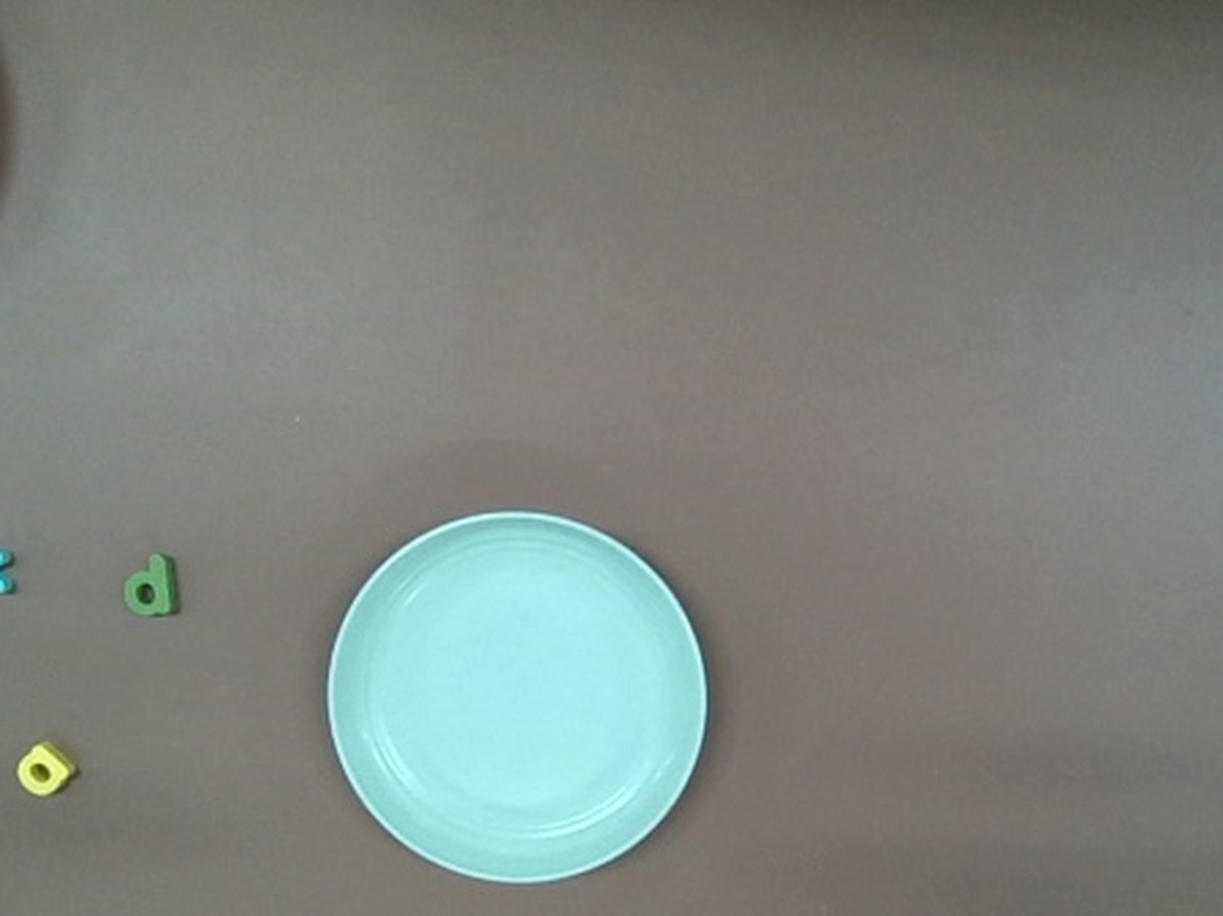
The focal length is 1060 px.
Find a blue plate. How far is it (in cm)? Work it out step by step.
Location: (517, 686)
Edges: (330, 698), (705, 698)
Span in pixels = 705 - 330 = 375 px
True span: about 19.8 cm
Depth = focal length * true span / span in pixels = 1060 * 19.8 / 375 = 56.0 cm
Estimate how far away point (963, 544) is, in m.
0.56
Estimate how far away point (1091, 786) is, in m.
0.58
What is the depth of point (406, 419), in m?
0.56
